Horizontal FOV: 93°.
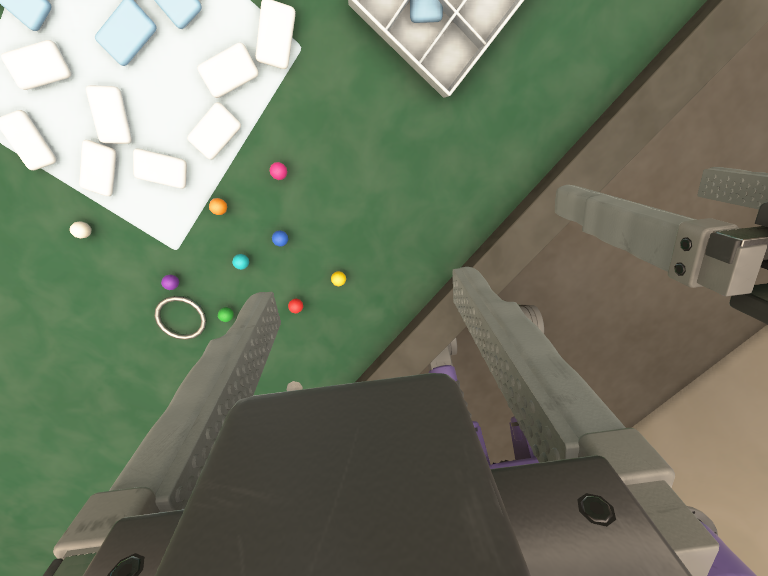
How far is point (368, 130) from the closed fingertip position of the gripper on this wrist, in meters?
0.27

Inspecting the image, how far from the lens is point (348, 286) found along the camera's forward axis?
44.6 cm

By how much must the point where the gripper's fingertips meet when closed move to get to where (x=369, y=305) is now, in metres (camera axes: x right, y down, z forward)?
(-0.010, 0.018, 0.290)

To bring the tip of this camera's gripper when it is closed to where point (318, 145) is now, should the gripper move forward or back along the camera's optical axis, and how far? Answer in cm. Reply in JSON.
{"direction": "forward", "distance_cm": 21.0}

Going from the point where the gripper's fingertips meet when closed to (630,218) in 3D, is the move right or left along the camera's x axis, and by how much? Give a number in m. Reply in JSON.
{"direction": "right", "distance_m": 0.115}

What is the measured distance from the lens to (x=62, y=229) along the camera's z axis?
396 mm

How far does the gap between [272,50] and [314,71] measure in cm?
4.0

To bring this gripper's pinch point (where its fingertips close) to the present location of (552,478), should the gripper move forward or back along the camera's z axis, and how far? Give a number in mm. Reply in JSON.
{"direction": "back", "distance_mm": 111}

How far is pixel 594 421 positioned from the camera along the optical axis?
0.08 metres

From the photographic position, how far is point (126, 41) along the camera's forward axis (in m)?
0.32

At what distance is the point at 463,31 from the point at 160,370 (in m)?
0.52

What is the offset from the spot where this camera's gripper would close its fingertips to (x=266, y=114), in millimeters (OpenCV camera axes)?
(-108, -177, 195)

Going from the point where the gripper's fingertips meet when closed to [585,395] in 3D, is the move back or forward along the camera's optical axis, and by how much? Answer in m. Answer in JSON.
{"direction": "back", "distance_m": 0.083}

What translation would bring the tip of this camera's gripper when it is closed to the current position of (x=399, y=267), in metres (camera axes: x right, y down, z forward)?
(0.027, -0.028, 0.272)

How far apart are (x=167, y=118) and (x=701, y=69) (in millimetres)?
519

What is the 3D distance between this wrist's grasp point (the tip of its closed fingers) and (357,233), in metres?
0.26

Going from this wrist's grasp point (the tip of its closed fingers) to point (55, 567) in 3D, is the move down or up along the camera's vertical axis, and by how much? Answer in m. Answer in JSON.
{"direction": "down", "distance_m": 0.043}

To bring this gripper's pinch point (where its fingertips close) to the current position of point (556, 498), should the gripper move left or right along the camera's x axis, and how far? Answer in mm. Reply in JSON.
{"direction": "right", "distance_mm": 34}

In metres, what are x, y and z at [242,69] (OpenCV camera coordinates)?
(-0.131, -0.202, 0.338)

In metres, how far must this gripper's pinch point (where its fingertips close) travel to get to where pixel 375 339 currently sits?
0.32
